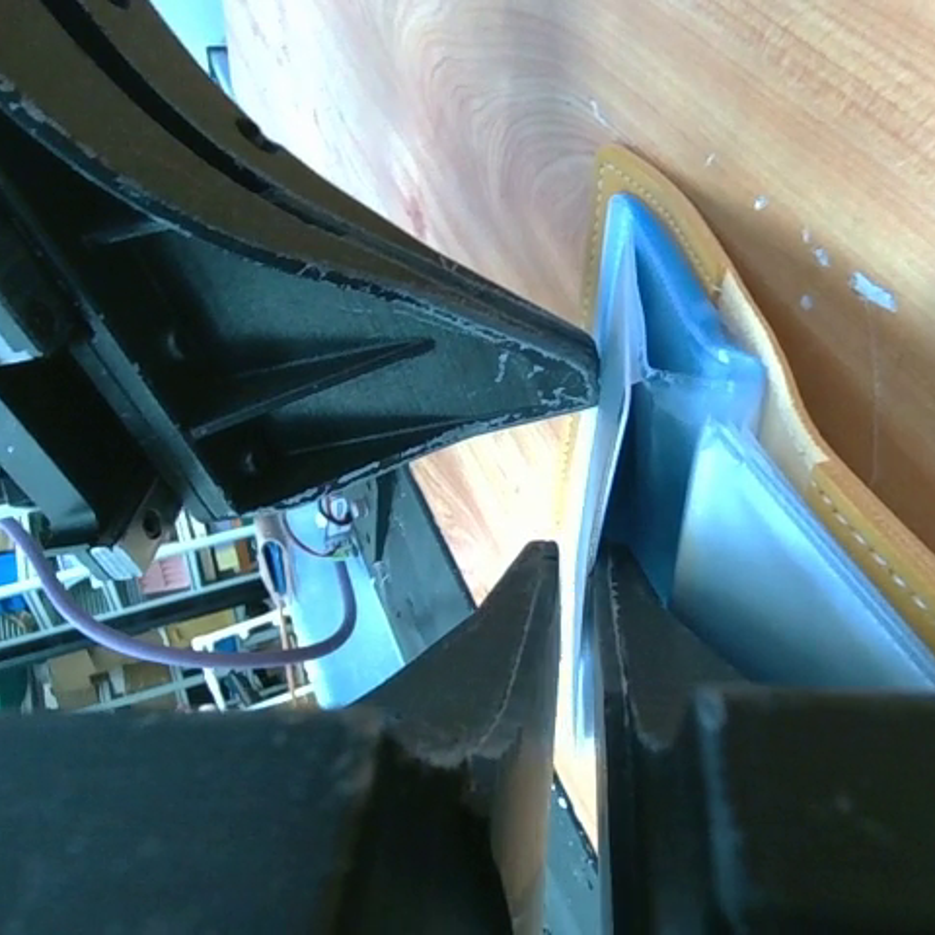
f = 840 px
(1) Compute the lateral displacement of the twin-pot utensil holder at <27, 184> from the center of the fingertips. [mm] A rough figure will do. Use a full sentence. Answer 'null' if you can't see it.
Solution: null
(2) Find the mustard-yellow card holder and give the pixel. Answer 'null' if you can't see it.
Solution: <887, 552>
